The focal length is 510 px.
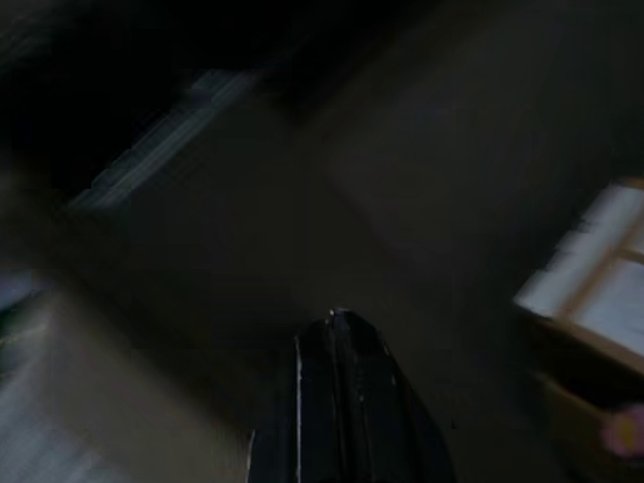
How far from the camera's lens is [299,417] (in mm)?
75

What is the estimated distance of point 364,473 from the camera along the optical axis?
0.222ft

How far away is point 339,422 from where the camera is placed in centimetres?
7.8

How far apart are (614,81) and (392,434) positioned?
1.00 meters

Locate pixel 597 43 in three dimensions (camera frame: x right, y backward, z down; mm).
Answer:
(464, -883, -335)

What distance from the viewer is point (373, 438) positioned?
7.1 centimetres

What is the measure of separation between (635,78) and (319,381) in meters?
1.02

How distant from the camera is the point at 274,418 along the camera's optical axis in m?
0.08

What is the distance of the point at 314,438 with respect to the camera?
2.85 inches

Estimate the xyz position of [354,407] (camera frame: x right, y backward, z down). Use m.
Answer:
(0.005, -0.077, 0.025)

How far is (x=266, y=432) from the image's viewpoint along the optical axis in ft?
0.25

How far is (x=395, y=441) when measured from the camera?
0.07 m

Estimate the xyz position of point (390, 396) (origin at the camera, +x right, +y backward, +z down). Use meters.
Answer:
(0.011, -0.079, 0.024)

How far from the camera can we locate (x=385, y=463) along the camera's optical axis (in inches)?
2.67
